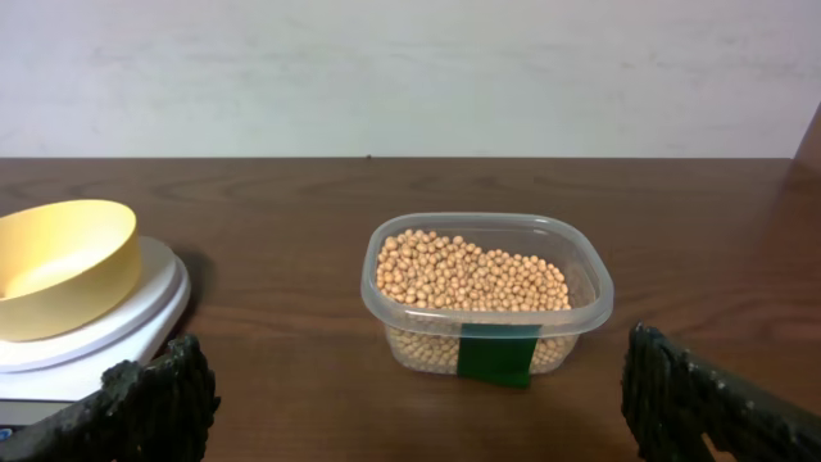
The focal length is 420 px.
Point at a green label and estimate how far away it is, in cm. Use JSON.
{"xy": [495, 356], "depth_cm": 26.3}
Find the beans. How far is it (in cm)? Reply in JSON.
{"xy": [468, 268], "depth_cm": 31.0}
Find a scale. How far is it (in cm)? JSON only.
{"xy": [122, 320], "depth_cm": 28.6}
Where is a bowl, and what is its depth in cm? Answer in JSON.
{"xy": [58, 262], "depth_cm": 32.5}
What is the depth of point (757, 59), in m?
0.549
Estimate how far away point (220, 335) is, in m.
0.323
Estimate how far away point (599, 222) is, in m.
0.464
